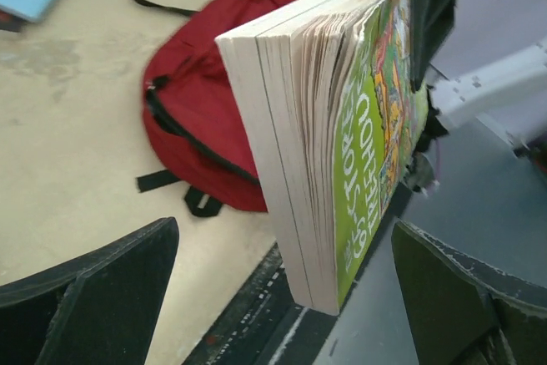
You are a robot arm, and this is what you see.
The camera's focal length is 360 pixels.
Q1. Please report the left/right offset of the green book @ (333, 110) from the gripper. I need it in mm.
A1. 17 mm to the right

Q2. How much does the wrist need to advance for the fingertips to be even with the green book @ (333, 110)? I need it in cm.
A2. 1.2 cm

